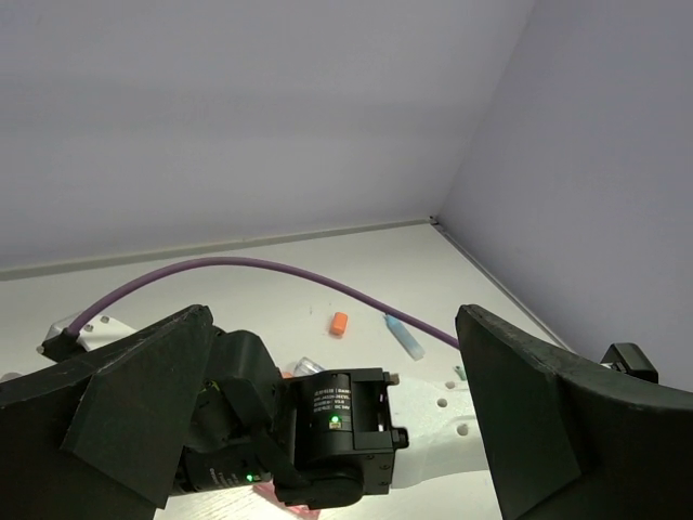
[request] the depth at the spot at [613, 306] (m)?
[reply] 0.814
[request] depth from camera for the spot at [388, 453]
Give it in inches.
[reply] 10.2
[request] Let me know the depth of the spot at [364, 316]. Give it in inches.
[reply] 30.2
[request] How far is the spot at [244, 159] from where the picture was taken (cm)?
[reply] 75.8
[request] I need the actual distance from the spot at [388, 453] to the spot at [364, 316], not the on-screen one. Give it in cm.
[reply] 50.8
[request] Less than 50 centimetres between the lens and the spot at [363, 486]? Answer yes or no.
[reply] Yes
